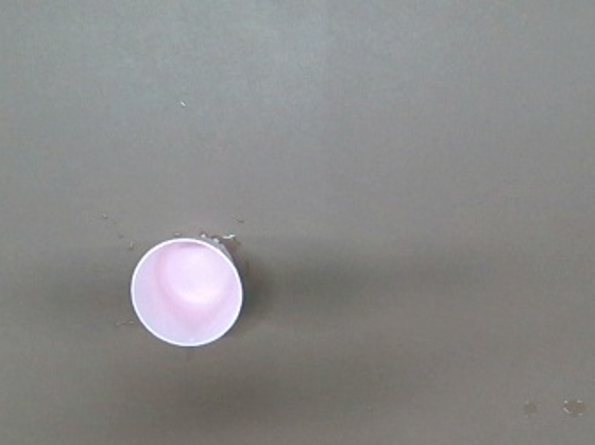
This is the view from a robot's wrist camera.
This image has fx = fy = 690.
Prompt: Any idea how wide the pink cup is?
Response: 7.9 centimeters

Prompt: Guess how far the pink cup is from the lens.
Response: 52.9 centimeters

